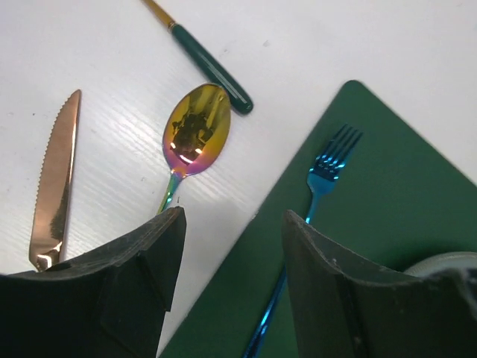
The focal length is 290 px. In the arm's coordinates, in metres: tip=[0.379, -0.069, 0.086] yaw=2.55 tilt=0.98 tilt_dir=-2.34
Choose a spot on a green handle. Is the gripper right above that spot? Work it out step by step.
Green handle: at (207, 63)
Going straight down, the gripper lands at: (212, 209)
Offset right in the image ≈ -0.007 m
Offset up in the image ≈ 0.109 m
Image right, in the arm's axes = (cos(yaw), sin(yaw)) = (cos(2.55), sin(2.55)) = (-0.830, 0.558)
Image up, in the arm's axes = (-sin(yaw), cos(yaw)) = (-0.558, -0.830)
Move = offset right * image right + offset up * image up = -0.007 * (-0.830, 0.558) + 0.109 * (-0.558, -0.830) = (-0.055, -0.094) m
New position = tip + move = (0.379, -0.069) + (-0.055, -0.094) = (0.324, -0.163) m
Distance to move = sqrt((-0.055)^2 + (-0.094)^2) = 0.109 m
Lined up (within 0.02 m)? 0.109 >= 0.02, so no
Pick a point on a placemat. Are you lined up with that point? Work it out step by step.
Placemat: at (399, 206)
Going straight down, the gripper lands at: (212, 209)
Offset right in the image ≈ 0.164 m
Offset up in the image ≈ 0.002 m
Image right, in the arm's axes = (cos(yaw), sin(yaw)) = (cos(2.55), sin(2.55)) = (-0.830, 0.558)
Image up, in the arm's axes = (-sin(yaw), cos(yaw)) = (-0.558, -0.830)
Move = offset right * image right + offset up * image up = 0.164 * (-0.830, 0.558) + 0.002 * (-0.558, -0.830) = (-0.137, 0.090) m
New position = tip + move = (0.379, -0.069) + (-0.137, 0.090) = (0.242, 0.021) m
Distance to move = sqrt((-0.137)^2 + 0.090^2) = 0.164 m
Lined up (within 0.02 m)? 0.164 >= 0.02, so no
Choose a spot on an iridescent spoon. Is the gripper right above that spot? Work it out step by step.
Iridescent spoon: at (196, 132)
Going straight down, the gripper lands at: (212, 209)
Offset right in the image ≈ -0.015 m
Offset up in the image ≈ 0.053 m
Image right, in the arm's axes = (cos(yaw), sin(yaw)) = (cos(2.55), sin(2.55)) = (-0.830, 0.558)
Image up, in the arm's axes = (-sin(yaw), cos(yaw)) = (-0.558, -0.830)
Move = offset right * image right + offset up * image up = -0.015 * (-0.830, 0.558) + 0.053 * (-0.558, -0.830) = (-0.017, -0.052) m
New position = tip + move = (0.379, -0.069) + (-0.017, -0.052) = (0.362, -0.121) m
Distance to move = sqrt((-0.017)^2 + (-0.052)^2) = 0.055 m
Lined up (within 0.02 m)? 0.055 >= 0.02, so no
